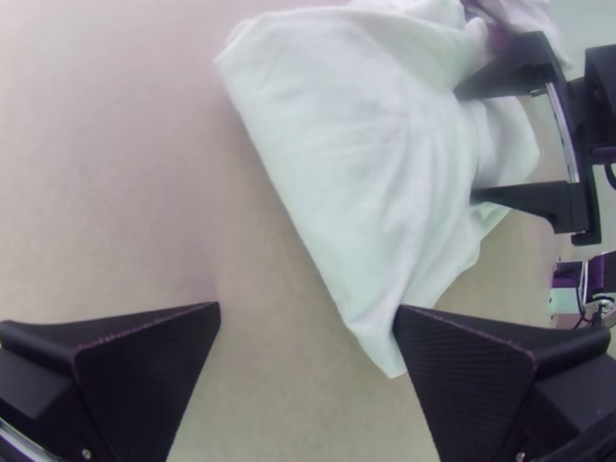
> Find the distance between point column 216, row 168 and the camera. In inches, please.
4.2 in.
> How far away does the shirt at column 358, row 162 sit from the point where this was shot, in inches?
It's about 4.0 in away.
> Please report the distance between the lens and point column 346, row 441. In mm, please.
About 127 mm.
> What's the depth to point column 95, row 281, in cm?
The depth is 8.3 cm.
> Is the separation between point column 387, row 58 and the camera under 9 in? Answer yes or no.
yes
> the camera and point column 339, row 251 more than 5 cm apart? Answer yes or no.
yes
